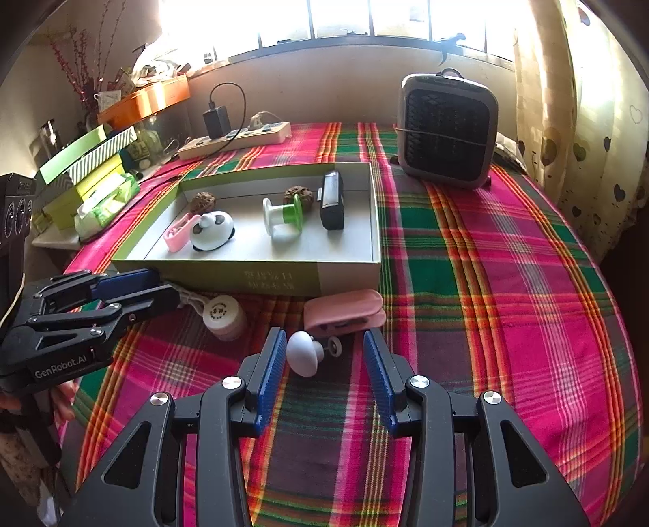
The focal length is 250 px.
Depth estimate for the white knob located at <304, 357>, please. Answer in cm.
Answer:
Roughly 12.4 centimeters from the viewpoint.
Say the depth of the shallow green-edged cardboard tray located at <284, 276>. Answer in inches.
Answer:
6.2 inches, roughly.
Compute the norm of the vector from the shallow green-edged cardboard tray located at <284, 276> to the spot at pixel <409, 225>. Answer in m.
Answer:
It's about 0.130 meters.
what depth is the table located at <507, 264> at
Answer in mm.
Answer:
The camera is 175 millimeters from the table located at <507, 264>.
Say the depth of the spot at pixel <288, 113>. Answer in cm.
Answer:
I'd say 54.4 centimeters.
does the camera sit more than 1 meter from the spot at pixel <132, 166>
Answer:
No.
